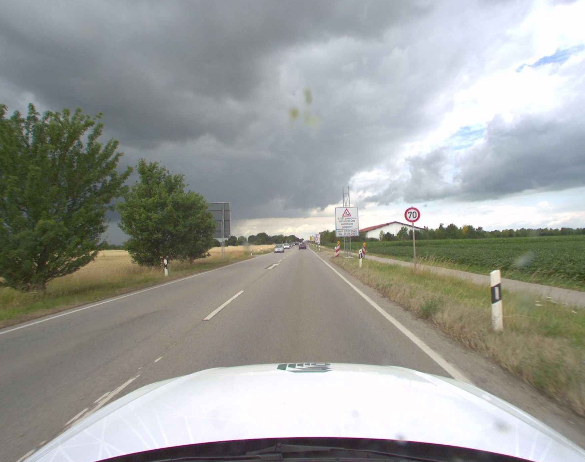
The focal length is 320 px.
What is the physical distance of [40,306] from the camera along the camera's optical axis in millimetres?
9096

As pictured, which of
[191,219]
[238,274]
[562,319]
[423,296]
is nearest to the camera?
[562,319]

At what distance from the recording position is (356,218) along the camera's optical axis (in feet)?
91.1

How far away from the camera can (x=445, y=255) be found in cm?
2200

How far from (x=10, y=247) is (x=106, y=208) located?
2.93m

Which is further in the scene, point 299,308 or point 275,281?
point 275,281

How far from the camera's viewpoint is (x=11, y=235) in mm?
9651

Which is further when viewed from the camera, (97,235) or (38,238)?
(97,235)

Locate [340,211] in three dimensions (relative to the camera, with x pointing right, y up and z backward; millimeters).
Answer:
(4216, 1664, -27891)

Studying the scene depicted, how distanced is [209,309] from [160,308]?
140 cm

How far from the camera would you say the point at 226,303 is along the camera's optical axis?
26.8 feet

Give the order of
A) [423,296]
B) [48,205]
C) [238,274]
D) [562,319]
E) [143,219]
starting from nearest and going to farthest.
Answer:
[562,319], [423,296], [48,205], [238,274], [143,219]

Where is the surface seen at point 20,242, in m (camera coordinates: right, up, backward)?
(-8.15, -0.36, -9.97)

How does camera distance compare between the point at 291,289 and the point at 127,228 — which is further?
the point at 127,228

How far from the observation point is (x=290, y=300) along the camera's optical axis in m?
8.38

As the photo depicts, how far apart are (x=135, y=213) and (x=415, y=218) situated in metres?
15.6

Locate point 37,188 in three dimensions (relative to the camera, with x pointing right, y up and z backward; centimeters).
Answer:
(-811, 130, -1060)

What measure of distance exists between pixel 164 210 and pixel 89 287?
7.40 meters

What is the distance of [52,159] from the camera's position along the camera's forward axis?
11.7 m

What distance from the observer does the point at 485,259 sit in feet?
56.8

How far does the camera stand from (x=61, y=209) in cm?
1068

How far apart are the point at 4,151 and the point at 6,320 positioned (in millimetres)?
5509

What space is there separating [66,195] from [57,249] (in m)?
2.01
